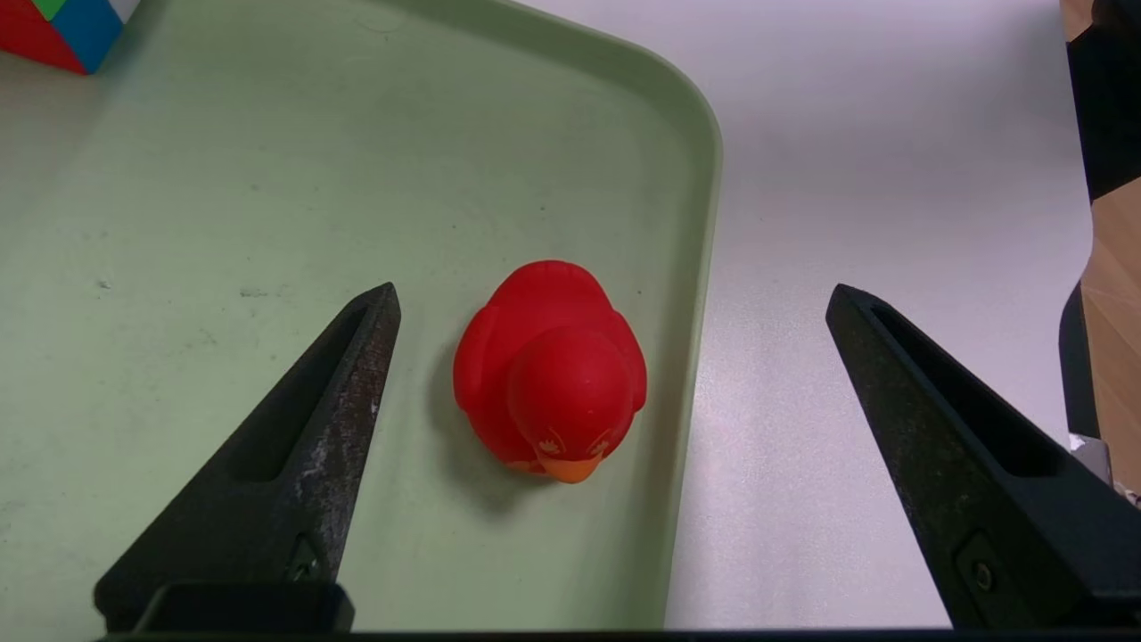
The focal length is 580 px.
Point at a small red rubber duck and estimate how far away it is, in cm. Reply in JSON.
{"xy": [548, 368], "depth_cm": 11.3}
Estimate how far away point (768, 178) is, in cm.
19.6
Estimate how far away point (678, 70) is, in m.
0.192
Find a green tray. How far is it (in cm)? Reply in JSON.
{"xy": [307, 150], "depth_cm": 16.2}
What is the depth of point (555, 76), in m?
0.190
